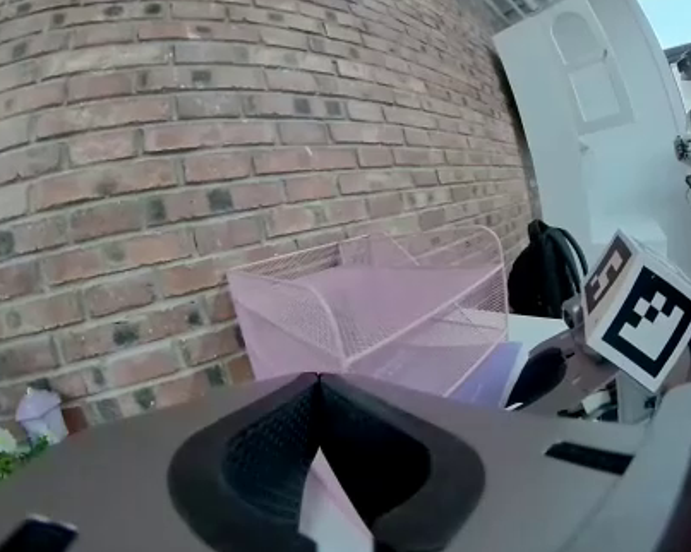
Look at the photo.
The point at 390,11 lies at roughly 24 in from the camera.
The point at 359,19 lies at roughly 21 in from the camera.
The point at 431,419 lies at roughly 3 in from the camera.
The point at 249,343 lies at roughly 16 in from the camera.
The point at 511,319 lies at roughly 24 in from the camera.
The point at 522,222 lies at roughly 44 in from the camera.
